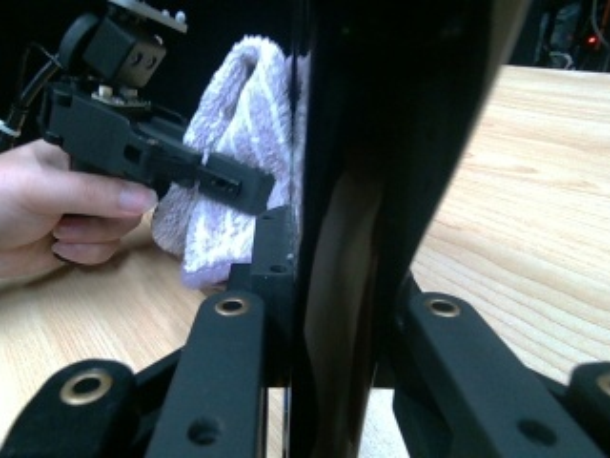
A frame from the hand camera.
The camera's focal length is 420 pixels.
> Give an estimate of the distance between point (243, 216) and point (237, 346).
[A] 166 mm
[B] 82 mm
[A] 166 mm
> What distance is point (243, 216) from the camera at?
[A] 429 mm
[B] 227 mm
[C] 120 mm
[B] 227 mm
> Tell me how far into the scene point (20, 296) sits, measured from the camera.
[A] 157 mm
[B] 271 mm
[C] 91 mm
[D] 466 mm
[B] 271 mm
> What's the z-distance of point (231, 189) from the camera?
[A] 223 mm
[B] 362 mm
[A] 223 mm
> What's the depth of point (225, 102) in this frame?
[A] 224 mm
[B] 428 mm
[A] 224 mm
